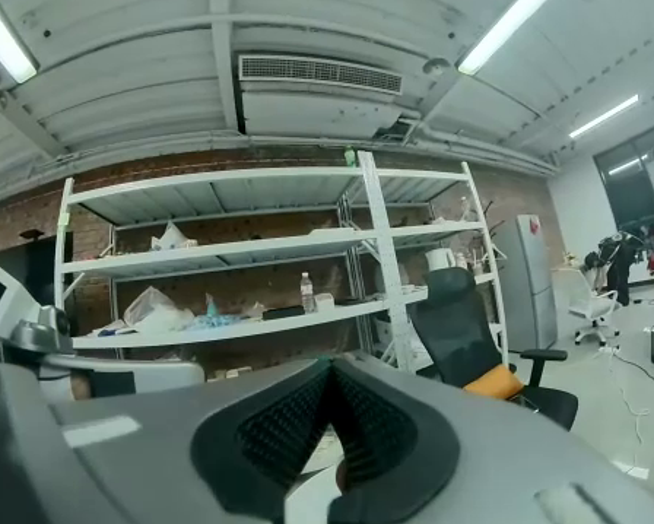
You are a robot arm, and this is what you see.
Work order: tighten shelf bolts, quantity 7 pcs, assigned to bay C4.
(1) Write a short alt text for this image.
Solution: A wide-angle view past a dark gripper toward white metal shelves and office chairs in a brick-walled room.
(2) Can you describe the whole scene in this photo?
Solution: A dark gripper on a grey surface or body fills the foreground, facing white metal shelves that hold plastic bags, a bottle and other odds and ends against a brick wall. To the right are a black office chair with an orange cushion, a grey fridge-like cabinet and a white swivel chair. An air conditioning unit and bright strip lights are on the white ceiling.
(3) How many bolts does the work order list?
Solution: 7 pcs
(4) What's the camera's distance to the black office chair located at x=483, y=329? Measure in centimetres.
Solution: 99 cm
